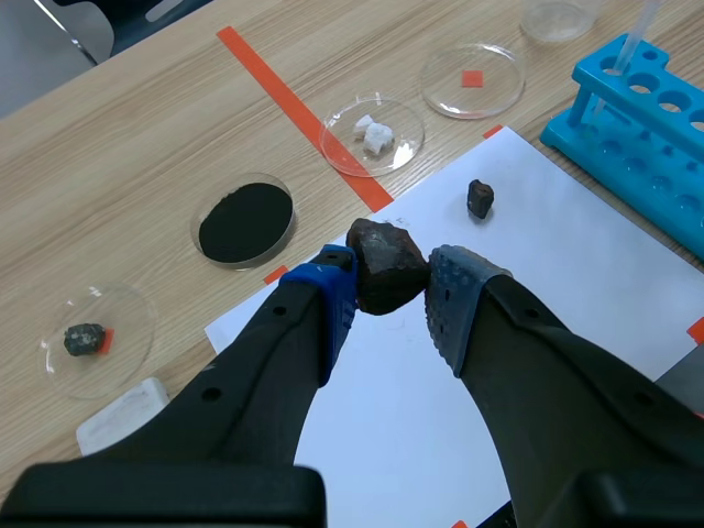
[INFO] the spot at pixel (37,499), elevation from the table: 242 mm.
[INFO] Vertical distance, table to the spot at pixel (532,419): 187 mm.
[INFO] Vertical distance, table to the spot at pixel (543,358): 197 mm.
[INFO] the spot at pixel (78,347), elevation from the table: 19 mm.
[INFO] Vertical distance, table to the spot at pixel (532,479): 181 mm.
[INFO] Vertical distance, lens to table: 289 mm.
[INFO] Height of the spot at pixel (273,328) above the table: 203 mm.
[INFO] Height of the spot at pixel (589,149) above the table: 17 mm.
